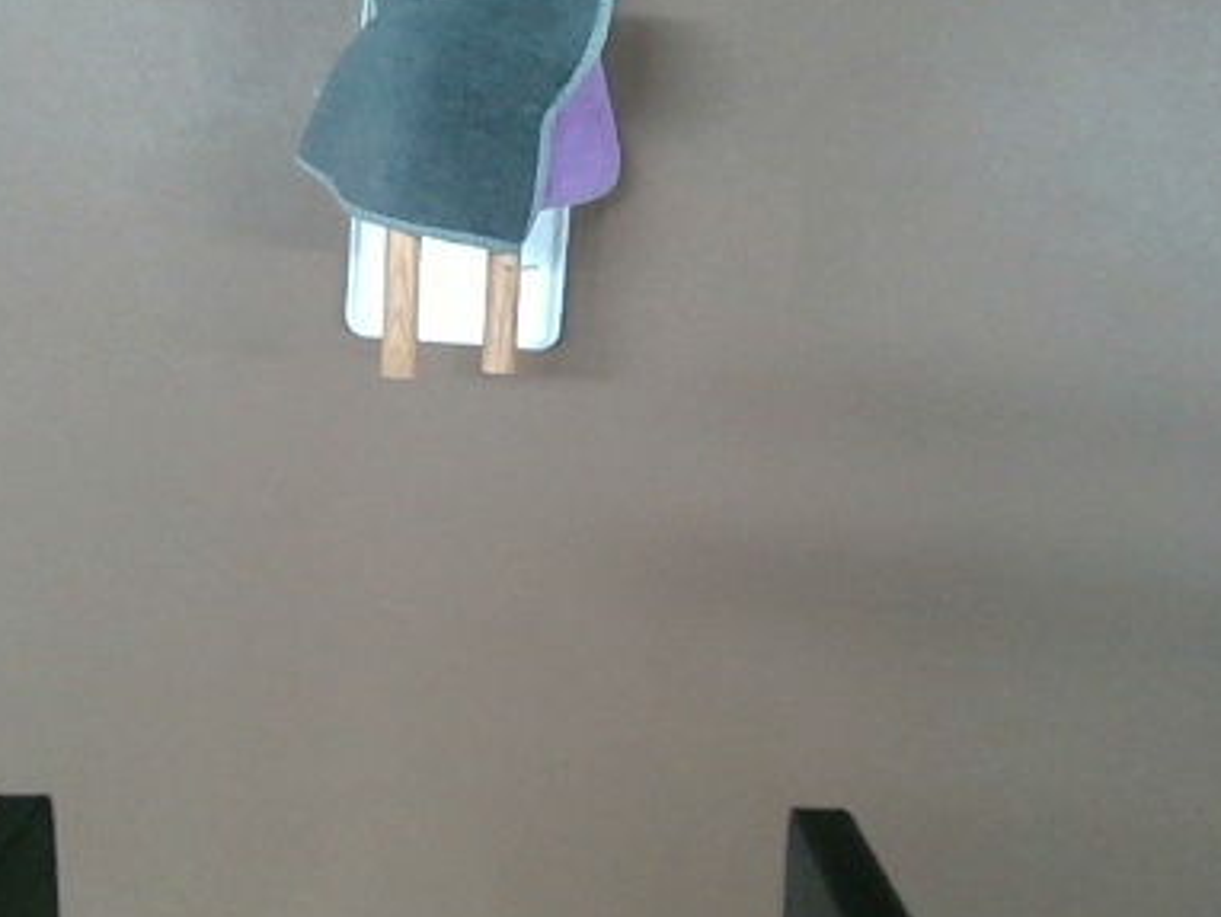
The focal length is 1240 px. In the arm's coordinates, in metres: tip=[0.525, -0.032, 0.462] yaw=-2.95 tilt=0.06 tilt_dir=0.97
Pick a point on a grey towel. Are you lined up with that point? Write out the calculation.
Grey towel: at (439, 103)
Spot straight below the gripper: (524, 405)
Offset right in the picture ~ -0.027 m
Offset up in the picture ~ 0.135 m
Picture right, in the arm's axes = (cos(yaw), sin(yaw)) = (cos(-2.95), sin(-2.95)) = (-0.982, -0.190)
Picture up, in the arm's axes = (-sin(yaw), cos(yaw)) = (0.190, -0.982)
Move = offset right * picture right + offset up * picture up = -0.027 * (-0.982, -0.190) + 0.135 * (0.190, -0.982) = (0.052, -0.127) m
New position = tip + move = (0.525, -0.032) + (0.052, -0.127) = (0.577, -0.159) m
Length of the move = sqrt(0.052**2 + (-0.127)**2) = 0.137 m
Lined up (within 0.02 m)? 0.137 >= 0.02, so no
